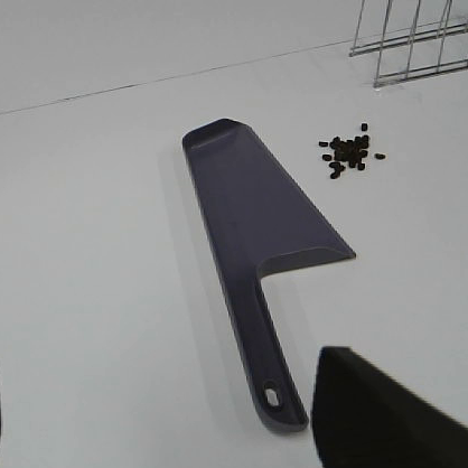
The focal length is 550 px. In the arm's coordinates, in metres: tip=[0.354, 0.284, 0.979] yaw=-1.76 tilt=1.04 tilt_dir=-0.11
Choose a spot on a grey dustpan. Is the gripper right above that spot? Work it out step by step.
Grey dustpan: pixel (263, 214)
Spot straight below the gripper: below the image
Gap right in the image ≈ 0.072 m
Gap up in the image ≈ 0.273 m
Image right, in the arm's axes = (cos(yaw), sin(yaw)) = (cos(-1.76), sin(-1.76)) = (-0.188, -0.982)
Image up, in the arm's axes = (-sin(yaw), cos(yaw)) = (0.982, -0.188)
Move = gap right * image right + gap up * image up = 0.072 * (-0.188, -0.982) + 0.273 * (0.982, -0.188) = (0.255, -0.122) m
New position = tip + move = (0.354, 0.284) + (0.255, -0.122) = (0.609, 0.162) m
Length of the move = sqrt(0.255^2 + (-0.122)^2) = 0.283 m
Lined up (within 0.02 m)? 0.283 >= 0.02, so no
